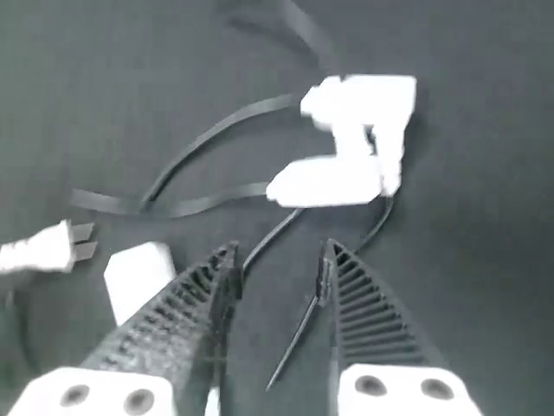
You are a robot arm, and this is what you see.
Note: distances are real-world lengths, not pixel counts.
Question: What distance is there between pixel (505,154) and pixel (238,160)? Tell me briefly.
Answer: The distance is about 14.7 cm.

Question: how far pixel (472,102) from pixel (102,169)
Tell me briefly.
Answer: It comes to 22.6 cm.

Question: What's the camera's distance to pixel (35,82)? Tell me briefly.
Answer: Somewhere near 28.1 cm.

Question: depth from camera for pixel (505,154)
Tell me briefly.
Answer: I'd estimate 21.0 cm.

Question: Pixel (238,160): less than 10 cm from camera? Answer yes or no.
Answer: no

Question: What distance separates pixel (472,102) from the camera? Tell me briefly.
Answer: 21.9 cm, roughly.

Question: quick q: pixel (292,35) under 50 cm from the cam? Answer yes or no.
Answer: yes

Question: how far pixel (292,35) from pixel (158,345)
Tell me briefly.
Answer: That's roughly 21.5 cm.

